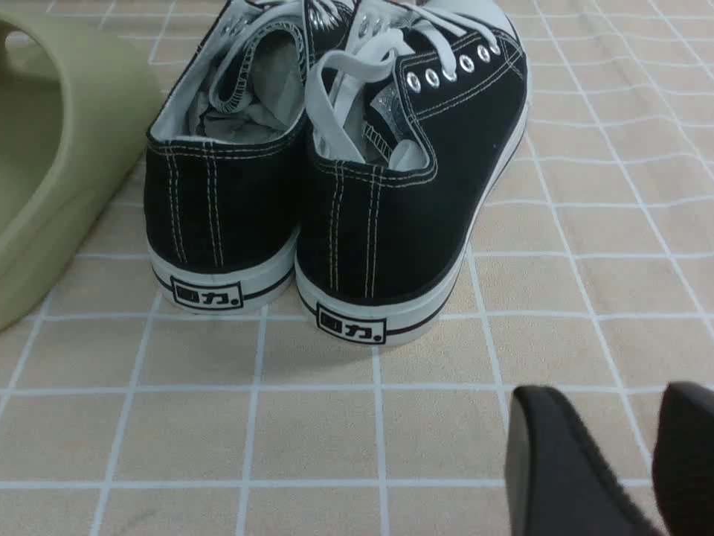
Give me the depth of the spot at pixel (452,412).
27.1 centimetres

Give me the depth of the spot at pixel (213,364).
28.3 centimetres

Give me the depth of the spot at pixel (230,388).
27.5 centimetres

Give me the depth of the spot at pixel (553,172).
39.3 centimetres

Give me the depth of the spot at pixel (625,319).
31.0 centimetres

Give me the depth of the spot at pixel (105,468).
24.7 centimetres

